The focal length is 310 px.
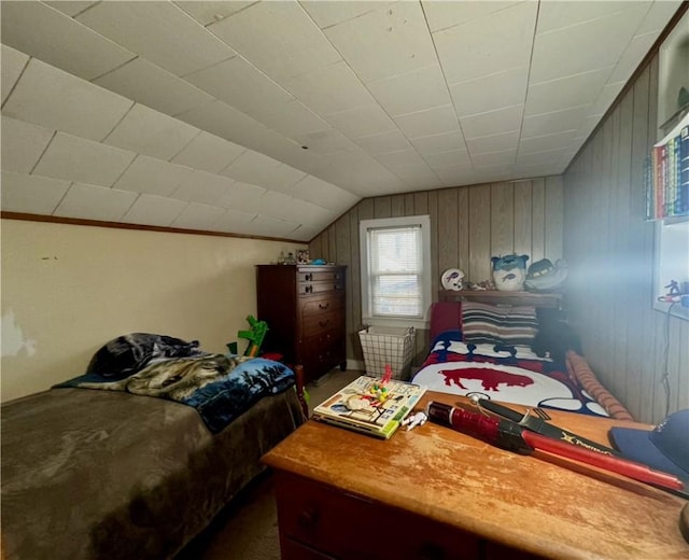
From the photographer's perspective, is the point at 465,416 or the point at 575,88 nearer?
the point at 465,416

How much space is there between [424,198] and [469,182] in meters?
0.51

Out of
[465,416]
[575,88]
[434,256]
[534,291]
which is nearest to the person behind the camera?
[465,416]

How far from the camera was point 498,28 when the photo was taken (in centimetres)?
114

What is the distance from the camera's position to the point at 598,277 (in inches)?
77.3

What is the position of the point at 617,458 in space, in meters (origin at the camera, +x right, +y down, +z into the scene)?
(0.62, 0.40, 0.69)

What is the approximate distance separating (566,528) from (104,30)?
6.24ft

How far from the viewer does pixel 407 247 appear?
12.1 ft

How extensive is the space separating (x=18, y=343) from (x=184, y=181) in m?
1.33

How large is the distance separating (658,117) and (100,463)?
98.6 inches

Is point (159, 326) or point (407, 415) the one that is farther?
point (159, 326)

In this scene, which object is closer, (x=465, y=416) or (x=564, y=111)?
(x=465, y=416)

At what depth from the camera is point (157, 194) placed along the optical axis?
216 cm

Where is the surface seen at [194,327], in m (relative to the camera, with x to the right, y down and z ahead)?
(-1.32, 0.42, 2.69)

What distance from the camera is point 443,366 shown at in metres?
2.21

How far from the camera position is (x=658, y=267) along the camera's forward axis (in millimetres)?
1217

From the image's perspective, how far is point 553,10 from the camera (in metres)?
1.06

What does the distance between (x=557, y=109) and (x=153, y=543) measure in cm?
285

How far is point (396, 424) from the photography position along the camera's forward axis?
0.89 m

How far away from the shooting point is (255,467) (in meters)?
1.75

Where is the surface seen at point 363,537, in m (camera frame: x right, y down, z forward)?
(0.04, 0.59, 0.70)

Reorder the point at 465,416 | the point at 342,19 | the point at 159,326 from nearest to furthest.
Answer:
the point at 465,416 < the point at 342,19 < the point at 159,326

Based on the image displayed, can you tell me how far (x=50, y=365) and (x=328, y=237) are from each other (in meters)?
2.93
